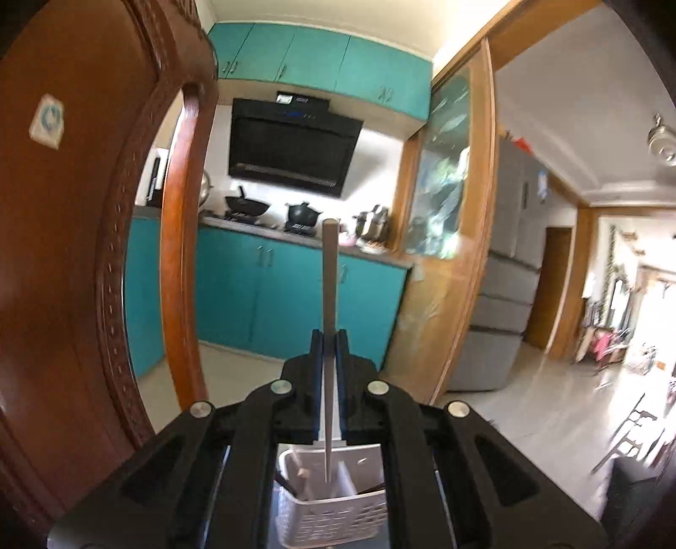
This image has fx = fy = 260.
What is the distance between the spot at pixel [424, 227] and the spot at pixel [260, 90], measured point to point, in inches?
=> Roughly 57.4 inches.
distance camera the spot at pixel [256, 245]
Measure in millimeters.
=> It's 1417 millimeters away.
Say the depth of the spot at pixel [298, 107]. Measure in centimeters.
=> It's 145.4 centimeters away.
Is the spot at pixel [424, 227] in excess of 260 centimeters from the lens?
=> No.
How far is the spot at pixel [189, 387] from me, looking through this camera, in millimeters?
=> It's about 241 millimeters away.
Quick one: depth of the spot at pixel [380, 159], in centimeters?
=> The camera is 191.2 centimeters from the spot at pixel [380, 159].
